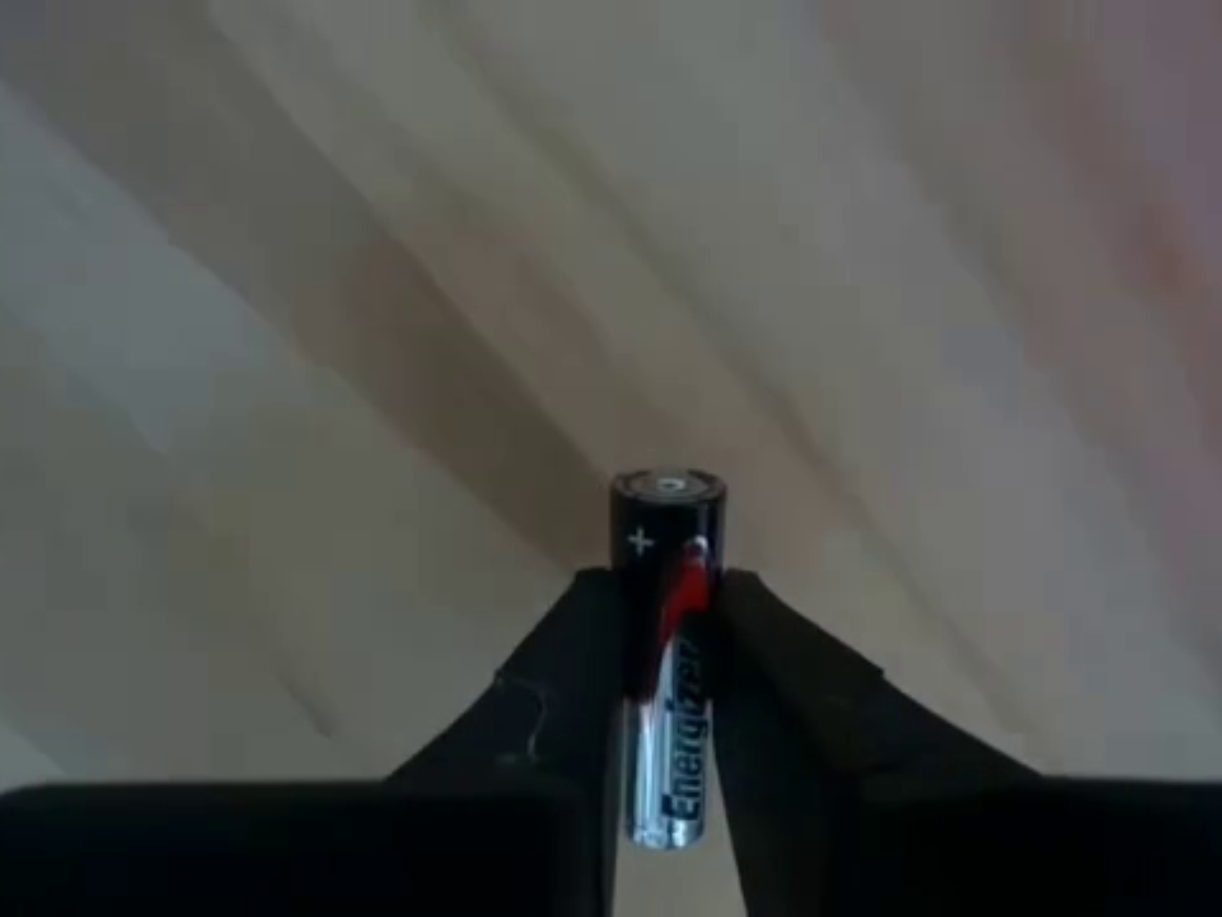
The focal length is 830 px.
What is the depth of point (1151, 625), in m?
0.141
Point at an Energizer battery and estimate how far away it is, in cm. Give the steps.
Position in the image: (663, 500)
Edge pixels: (668, 469), (668, 846)
Apparent size = 846 − 469 = 377 px
Real size ≈ 4.5 cm
Depth = focal length × real size / apparent size = 830 × 4.5 / 377 = 9.9 cm
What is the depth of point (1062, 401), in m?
0.131
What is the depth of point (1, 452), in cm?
11.6
